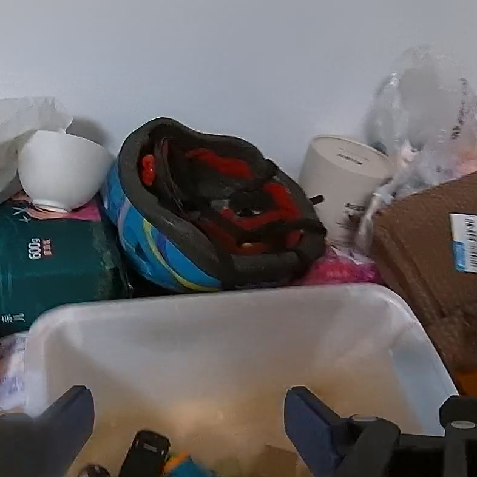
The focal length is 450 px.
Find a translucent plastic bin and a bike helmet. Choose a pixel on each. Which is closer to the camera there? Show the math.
Translucent plastic bin: at (226, 330), depth: about 30.7 cm
Bike helmet: at (219, 215), depth: about 55.8 cm
Depths: 30.7 < 55.8
Answer: translucent plastic bin
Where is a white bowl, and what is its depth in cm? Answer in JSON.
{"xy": [59, 175], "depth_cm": 40.1}
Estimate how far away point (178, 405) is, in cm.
36.5
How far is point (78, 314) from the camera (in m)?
0.262
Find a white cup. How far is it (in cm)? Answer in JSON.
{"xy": [344, 184], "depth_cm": 51.0}
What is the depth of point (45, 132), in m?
0.379
